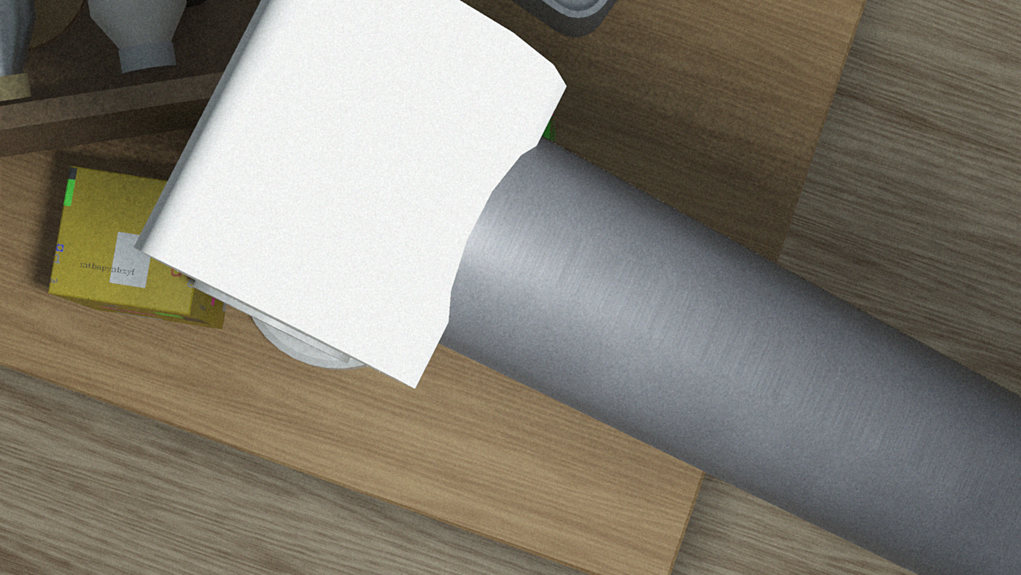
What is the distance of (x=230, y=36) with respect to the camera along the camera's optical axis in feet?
3.593

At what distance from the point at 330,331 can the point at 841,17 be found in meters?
0.697

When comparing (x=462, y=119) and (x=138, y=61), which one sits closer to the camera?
(x=462, y=119)

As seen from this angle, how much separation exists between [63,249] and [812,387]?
0.545 meters

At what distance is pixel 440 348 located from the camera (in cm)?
108.3

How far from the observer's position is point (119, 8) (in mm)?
1028

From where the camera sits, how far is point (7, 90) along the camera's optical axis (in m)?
1.030

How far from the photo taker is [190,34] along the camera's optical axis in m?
1.095

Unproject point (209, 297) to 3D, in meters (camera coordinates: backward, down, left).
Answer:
(-1.023, 0.005, 0.161)

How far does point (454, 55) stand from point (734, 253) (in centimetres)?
10.8

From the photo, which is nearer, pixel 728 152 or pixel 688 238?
pixel 688 238

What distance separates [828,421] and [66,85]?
676 mm

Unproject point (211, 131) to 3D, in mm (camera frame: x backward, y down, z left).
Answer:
(-481, -39, 76)

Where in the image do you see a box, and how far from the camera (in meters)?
[111, 258], 0.972 meters

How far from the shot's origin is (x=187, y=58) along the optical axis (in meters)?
1.094

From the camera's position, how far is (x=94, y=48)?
1094mm

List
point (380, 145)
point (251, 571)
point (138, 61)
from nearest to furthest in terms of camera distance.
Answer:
point (380, 145) → point (138, 61) → point (251, 571)

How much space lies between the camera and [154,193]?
0.975 metres
